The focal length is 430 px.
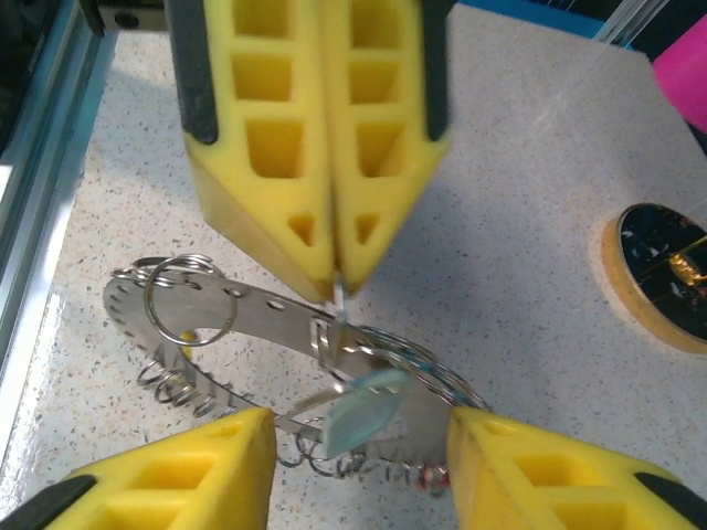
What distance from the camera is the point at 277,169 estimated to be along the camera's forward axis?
87 mm

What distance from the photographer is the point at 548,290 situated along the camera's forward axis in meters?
0.38

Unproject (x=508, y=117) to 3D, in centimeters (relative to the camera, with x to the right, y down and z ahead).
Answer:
(17.1, -17.0, 48.0)

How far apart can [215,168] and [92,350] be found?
0.750 feet

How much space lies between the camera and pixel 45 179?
11.75 inches

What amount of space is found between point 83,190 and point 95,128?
0.06 m

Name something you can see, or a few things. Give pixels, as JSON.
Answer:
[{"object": "keyring", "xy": [254, 304]}, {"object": "teal key", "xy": [362, 411]}]

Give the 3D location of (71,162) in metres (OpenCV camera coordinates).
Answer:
(-0.204, -0.076, 0.307)

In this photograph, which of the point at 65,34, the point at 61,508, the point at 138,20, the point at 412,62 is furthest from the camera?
the point at 65,34

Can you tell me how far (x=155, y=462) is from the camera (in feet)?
0.23

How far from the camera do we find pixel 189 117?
7.2cm

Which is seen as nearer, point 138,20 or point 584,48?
point 138,20

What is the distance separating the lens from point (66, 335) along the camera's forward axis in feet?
0.82

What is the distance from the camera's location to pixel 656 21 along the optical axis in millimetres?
656

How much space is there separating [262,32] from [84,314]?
0.24m

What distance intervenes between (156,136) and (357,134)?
12.03 inches

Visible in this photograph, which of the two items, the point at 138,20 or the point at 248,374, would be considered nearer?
the point at 138,20

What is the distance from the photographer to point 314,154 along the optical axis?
79mm
